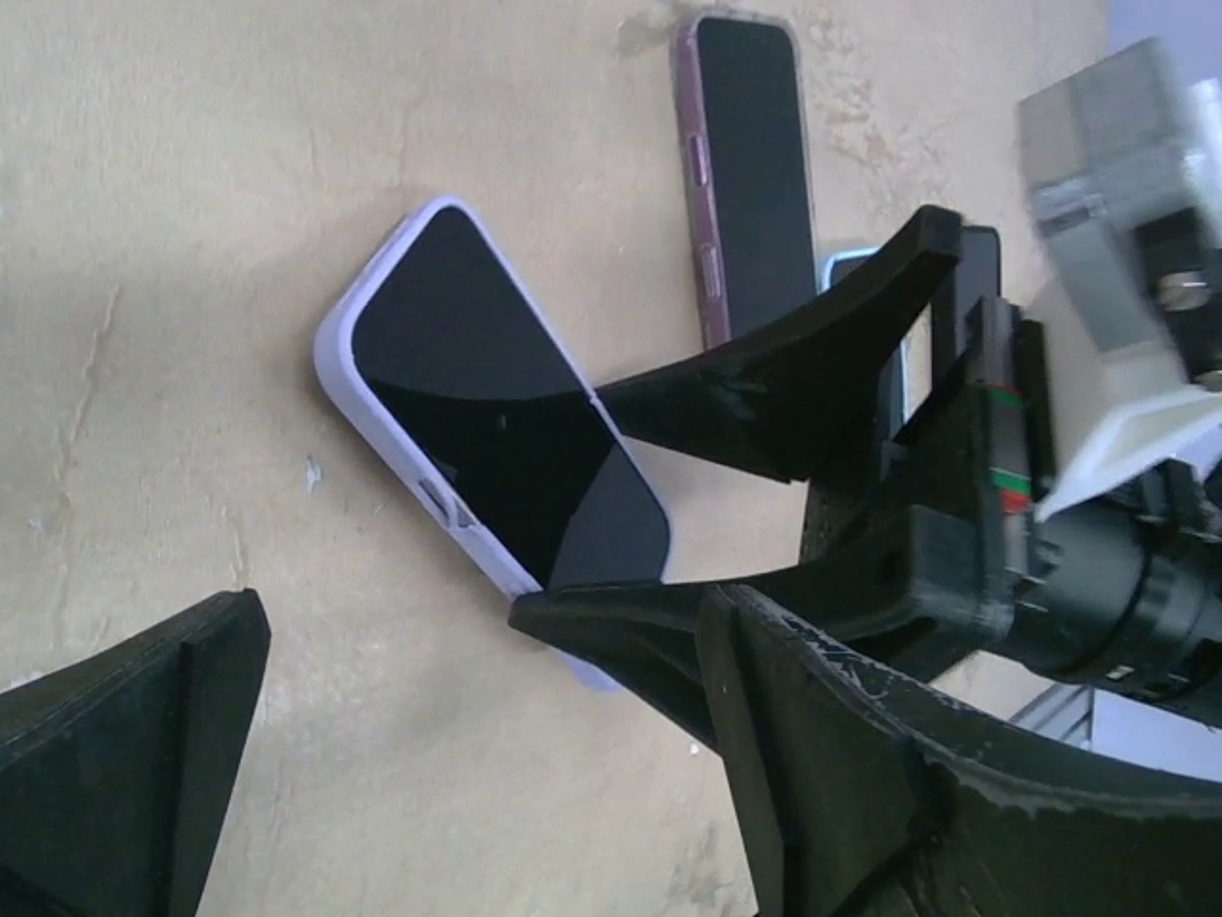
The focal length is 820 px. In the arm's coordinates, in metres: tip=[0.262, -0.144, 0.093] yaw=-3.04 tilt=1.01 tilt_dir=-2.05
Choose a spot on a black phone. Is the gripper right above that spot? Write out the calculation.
Black phone: at (737, 94)
Spot straight below the gripper: (280, 550)
Error right in the image ≈ 0.177 m
Error up in the image ≈ 0.159 m
Image right, in the arm's axes = (cos(yaw), sin(yaw)) = (cos(-3.04), sin(-3.04)) = (-0.995, -0.101)
Image up, in the arm's axes = (-sin(yaw), cos(yaw)) = (0.101, -0.995)
Move = error right × image right + error up × image up = 0.177 × (-0.995, -0.101) + 0.159 × (0.101, -0.995) = (-0.160, -0.176) m
Goal = tip + move = (0.262, -0.144) + (-0.160, -0.176) = (0.102, -0.320) m
Length of the move = √((-0.160)² + (-0.176)²) = 0.238 m
Lined up (within 0.02 m)? 0.238 ≥ 0.02, so no
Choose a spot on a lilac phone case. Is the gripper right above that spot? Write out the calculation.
Lilac phone case: at (686, 56)
Spot straight below the gripper: (280, 550)
Error right in the image ≈ 0.150 m
Error up in the image ≈ 0.166 m
Image right, in the arm's axes = (cos(yaw), sin(yaw)) = (cos(-3.04), sin(-3.04)) = (-0.995, -0.101)
Image up, in the arm's axes = (-sin(yaw), cos(yaw)) = (0.101, -0.995)
Move = error right × image right + error up × image up = 0.150 × (-0.995, -0.101) + 0.166 × (0.101, -0.995) = (-0.132, -0.180) m
Goal = tip + move = (0.262, -0.144) + (-0.132, -0.180) = (0.130, -0.324) m
Length of the move = √((-0.132)² + (-0.180)²) = 0.223 m
Lined up (within 0.02 m)? 0.223 ≥ 0.02, so no
